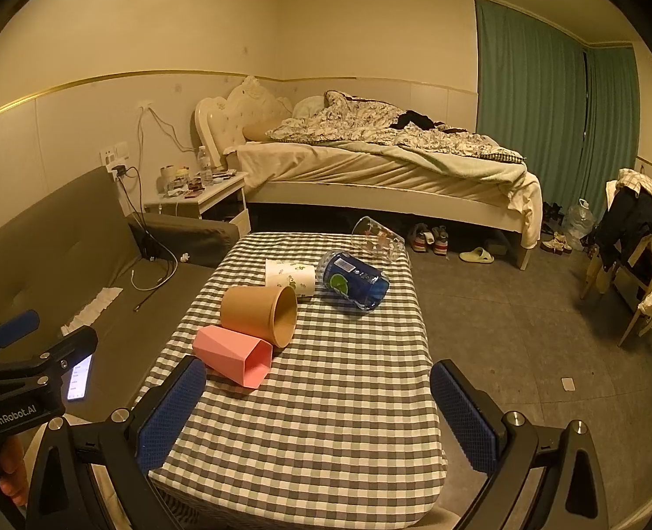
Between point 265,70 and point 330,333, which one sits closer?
point 330,333

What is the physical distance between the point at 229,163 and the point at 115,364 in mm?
1366

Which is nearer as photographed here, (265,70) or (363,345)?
(363,345)

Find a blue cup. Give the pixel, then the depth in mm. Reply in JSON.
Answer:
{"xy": [354, 282], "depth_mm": 412}

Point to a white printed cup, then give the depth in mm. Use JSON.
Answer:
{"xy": [290, 275], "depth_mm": 426}

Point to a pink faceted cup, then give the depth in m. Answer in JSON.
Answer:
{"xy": [232, 357], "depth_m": 0.286}

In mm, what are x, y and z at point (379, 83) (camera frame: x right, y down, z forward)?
(557, -1872, 2286)

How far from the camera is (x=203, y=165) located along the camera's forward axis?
1.147 m

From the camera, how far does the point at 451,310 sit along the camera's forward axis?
1160 millimetres

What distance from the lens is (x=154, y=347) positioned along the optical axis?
60.1cm

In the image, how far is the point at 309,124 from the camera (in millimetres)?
1595

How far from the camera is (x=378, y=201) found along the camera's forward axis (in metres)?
1.461

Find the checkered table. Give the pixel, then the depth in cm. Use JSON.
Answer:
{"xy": [341, 425], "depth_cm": 27.0}

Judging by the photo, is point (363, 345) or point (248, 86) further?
point (248, 86)

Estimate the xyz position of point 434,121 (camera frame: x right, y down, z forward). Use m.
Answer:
(0.910, -1.218, 1.911)

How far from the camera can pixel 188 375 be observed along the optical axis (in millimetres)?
87

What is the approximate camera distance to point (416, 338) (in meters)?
0.377

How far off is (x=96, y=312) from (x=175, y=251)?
0.407 metres

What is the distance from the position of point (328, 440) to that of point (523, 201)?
1.590 metres

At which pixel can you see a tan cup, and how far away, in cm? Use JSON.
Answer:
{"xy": [260, 313], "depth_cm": 33.0}

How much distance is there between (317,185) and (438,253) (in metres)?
0.831

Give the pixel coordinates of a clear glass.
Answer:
(378, 241)

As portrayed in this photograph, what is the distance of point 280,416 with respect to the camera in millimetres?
278
